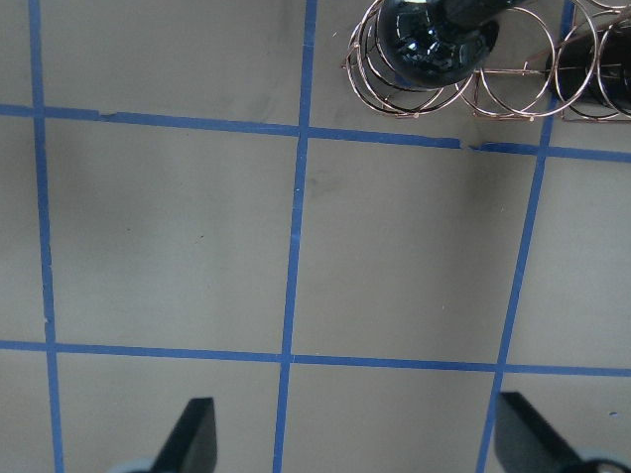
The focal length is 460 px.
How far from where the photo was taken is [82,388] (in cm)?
49.2

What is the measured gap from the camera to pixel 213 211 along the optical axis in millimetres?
450

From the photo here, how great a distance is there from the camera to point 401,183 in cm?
45.1

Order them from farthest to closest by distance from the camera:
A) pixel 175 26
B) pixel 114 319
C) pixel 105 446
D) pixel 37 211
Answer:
1. pixel 105 446
2. pixel 114 319
3. pixel 37 211
4. pixel 175 26

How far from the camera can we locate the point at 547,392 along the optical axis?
51.7cm

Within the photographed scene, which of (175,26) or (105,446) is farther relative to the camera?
(105,446)

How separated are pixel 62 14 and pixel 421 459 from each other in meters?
0.586

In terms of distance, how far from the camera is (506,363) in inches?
19.90

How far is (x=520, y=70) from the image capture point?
0.422 meters

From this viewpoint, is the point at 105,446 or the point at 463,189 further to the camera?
the point at 105,446

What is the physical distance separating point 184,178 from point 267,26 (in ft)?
0.526

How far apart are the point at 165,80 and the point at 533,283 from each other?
1.376ft

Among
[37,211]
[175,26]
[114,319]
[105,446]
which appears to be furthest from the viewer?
[105,446]

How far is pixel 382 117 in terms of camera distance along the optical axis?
43.4 centimetres

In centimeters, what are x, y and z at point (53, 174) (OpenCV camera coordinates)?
(-24.8, -5.9, 43.5)

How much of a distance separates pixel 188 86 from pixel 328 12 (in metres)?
0.144

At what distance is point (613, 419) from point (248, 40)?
57.9cm

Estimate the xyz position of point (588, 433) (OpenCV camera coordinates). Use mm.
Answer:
(321, 232, 533)

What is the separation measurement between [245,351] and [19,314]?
23.2cm

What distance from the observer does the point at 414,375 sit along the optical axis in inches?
19.87

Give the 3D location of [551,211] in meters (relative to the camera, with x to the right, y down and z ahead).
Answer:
(0.240, -0.025, 0.464)

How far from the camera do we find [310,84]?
0.424 m

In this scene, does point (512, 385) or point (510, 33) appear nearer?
point (510, 33)
